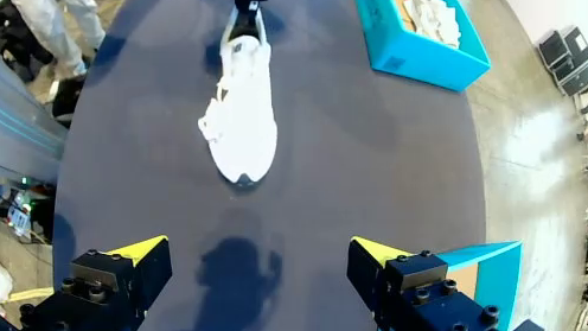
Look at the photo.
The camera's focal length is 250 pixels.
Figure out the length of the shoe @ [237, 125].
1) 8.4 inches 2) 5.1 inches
1
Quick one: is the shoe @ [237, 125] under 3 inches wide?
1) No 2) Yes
1
